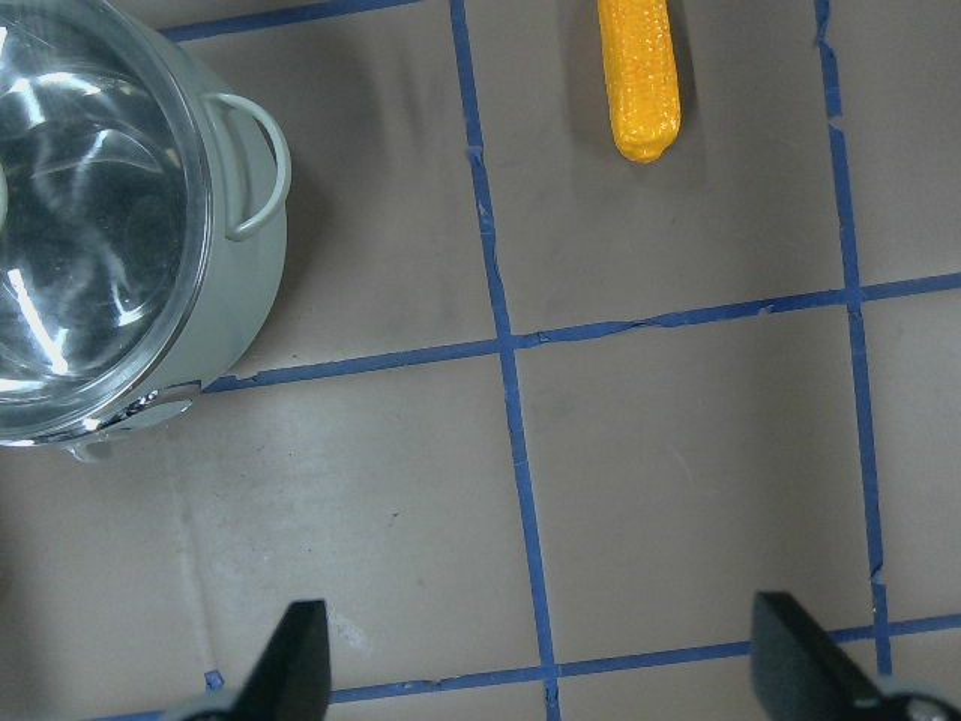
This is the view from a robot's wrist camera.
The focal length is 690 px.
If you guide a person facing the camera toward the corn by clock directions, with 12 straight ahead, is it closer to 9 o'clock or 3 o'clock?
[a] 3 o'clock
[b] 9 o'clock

b

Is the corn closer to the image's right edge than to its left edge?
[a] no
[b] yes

b

